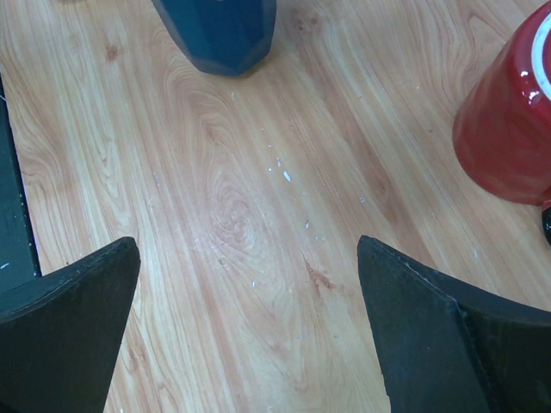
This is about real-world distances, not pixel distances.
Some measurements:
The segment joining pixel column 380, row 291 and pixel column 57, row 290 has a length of 3.8in.
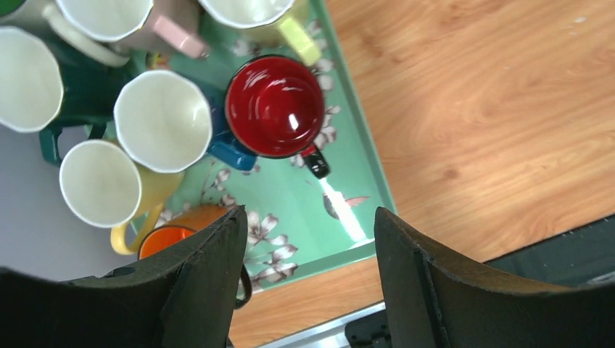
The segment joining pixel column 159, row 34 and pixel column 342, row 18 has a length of 7.3in.
